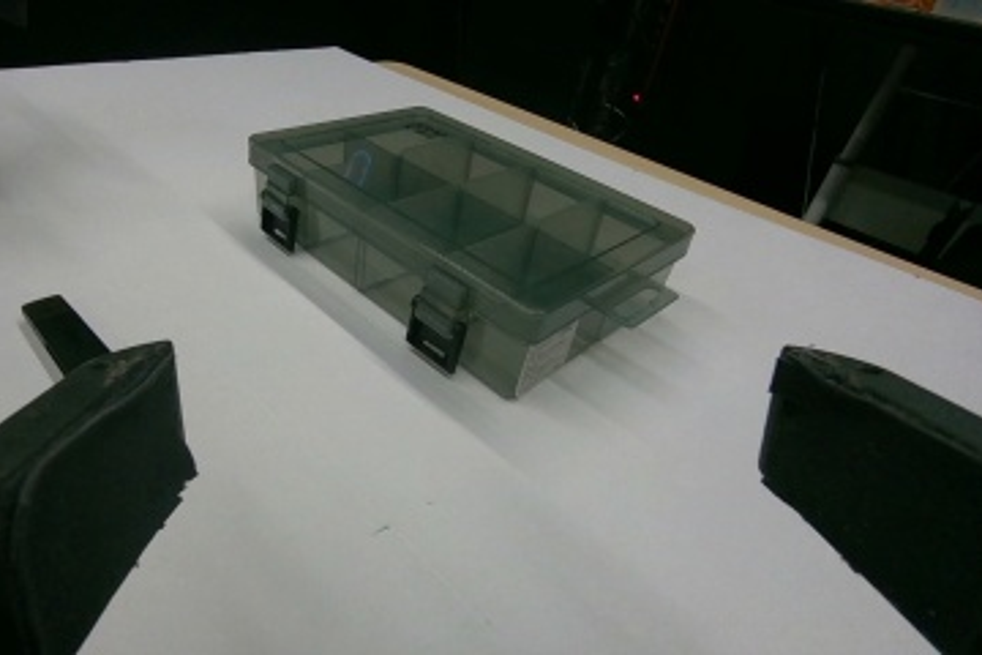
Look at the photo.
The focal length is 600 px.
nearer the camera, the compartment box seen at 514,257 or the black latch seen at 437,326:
the black latch
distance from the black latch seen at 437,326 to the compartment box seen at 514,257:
6.1 centimetres
